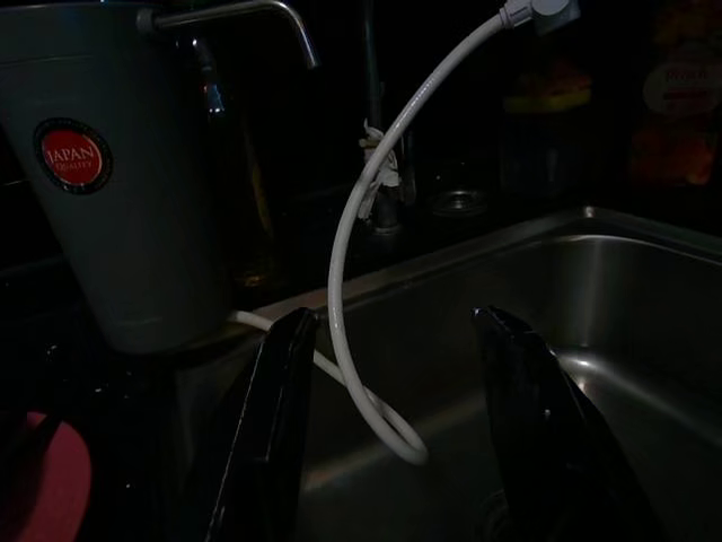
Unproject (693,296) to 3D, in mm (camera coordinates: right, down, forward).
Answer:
(334, 31, 456)

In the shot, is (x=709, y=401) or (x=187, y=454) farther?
(x=709, y=401)

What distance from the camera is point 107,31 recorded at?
0.265m

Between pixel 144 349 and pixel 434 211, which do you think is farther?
pixel 434 211

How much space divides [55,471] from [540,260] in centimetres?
47.7

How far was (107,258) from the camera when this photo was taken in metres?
0.316

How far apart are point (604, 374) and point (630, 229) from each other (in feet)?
0.564

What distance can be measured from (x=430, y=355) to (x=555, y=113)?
30.9 centimetres

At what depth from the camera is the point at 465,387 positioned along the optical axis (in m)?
0.524

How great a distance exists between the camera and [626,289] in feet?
1.674

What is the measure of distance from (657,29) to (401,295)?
0.400 meters

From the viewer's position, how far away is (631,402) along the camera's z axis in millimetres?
504

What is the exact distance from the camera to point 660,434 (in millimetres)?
470

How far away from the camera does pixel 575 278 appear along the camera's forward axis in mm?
534

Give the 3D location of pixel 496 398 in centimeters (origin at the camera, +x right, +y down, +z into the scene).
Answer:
(2.7, 2.7, 9.3)

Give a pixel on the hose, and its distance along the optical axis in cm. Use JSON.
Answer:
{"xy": [336, 285], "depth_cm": 33.0}

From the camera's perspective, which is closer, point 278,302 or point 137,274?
point 137,274

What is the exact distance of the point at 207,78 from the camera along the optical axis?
36.9 cm
